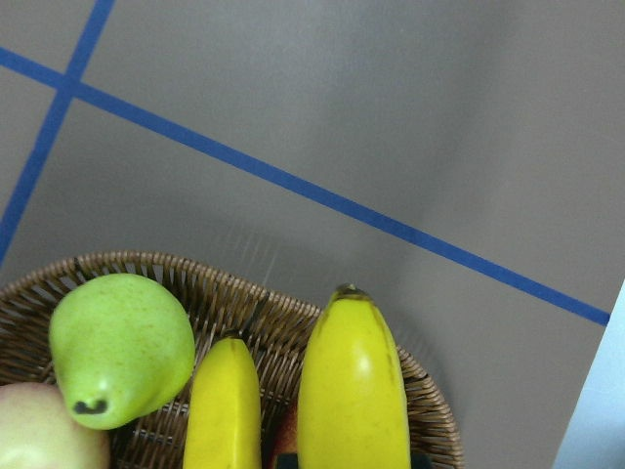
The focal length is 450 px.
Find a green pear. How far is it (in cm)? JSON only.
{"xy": [122, 346], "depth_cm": 20.4}
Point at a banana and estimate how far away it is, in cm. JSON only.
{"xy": [353, 412], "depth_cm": 14.0}
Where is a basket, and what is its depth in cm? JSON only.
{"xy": [220, 300], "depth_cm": 26.2}
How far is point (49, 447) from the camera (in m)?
0.208
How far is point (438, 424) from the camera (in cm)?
27.1
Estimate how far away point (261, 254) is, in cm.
29.3
